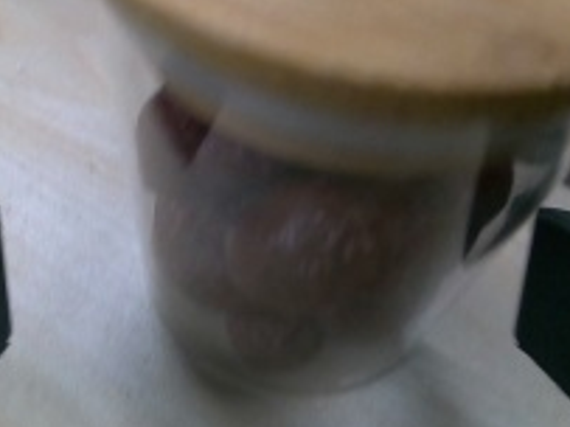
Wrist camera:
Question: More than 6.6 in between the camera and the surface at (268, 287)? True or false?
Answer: False.

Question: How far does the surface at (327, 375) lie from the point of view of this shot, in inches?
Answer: 4.5 in from the camera.

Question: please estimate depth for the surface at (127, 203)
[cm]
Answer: Depth: 13.7 cm.

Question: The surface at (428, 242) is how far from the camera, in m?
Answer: 0.081 m from the camera.

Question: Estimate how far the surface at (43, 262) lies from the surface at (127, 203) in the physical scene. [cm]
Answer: Roughly 2.3 cm.

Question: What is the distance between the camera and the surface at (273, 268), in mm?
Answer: It's roughly 82 mm from the lens.

